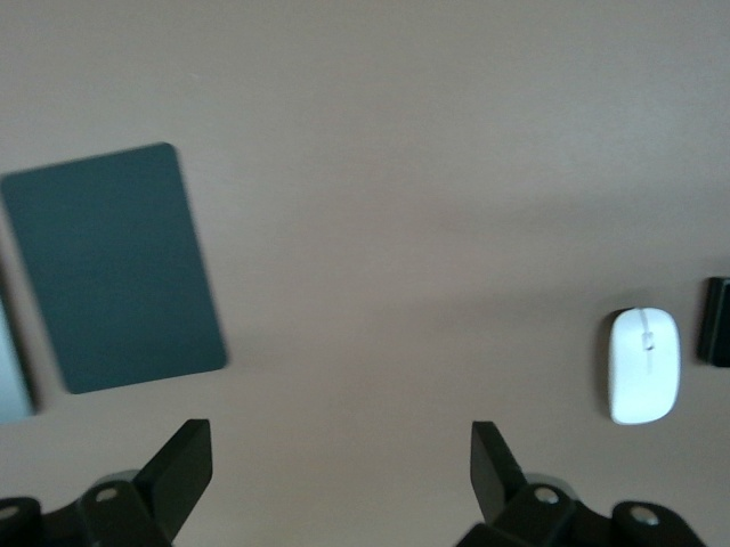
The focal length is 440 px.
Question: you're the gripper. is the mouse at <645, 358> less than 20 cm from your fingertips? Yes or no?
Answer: No

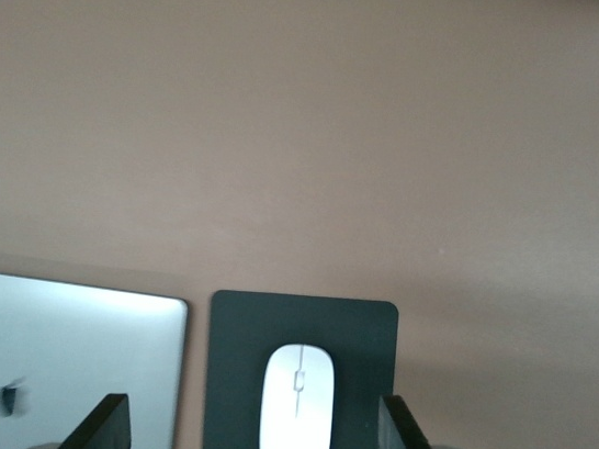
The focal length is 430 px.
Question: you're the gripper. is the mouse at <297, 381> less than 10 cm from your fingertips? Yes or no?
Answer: No

